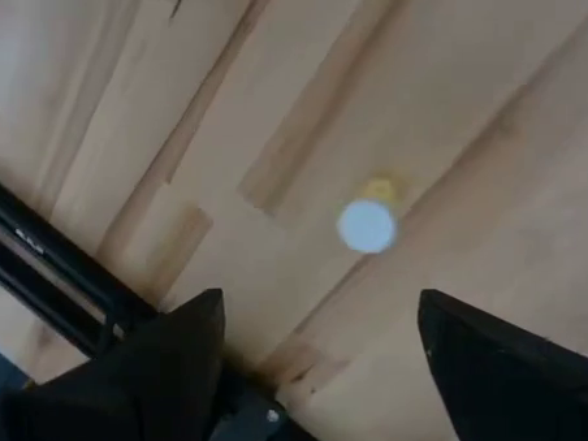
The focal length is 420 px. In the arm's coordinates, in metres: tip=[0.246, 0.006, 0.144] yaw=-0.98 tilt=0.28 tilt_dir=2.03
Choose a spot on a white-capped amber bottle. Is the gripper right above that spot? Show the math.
White-capped amber bottle: at (367, 224)
Going straight down, the gripper lands at: (367, 216)
Gap right in the image ≈ 0.000 m
Gap up in the image ≈ -0.004 m
Image right, in the arm's axes = (cos(yaw), sin(yaw)) = (cos(-0.98), sin(-0.98)) = (0.557, -0.830)
Image up, in the arm's axes = (-sin(yaw), cos(yaw)) = (0.830, 0.557)
Move = gap right × image right + gap up × image up = 0.000 × (0.557, -0.830) + (-0.004) × (0.830, 0.557) = (-0.003, -0.002) m
New position = tip + move = (0.246, 0.006) + (-0.003, -0.002) = (0.243, 0.004) m
Length of the move = √((-0.003)² + (-0.002)²) = 0.004 m
Lined up (within 0.02 m)? 0.004 < 0.02, so yes
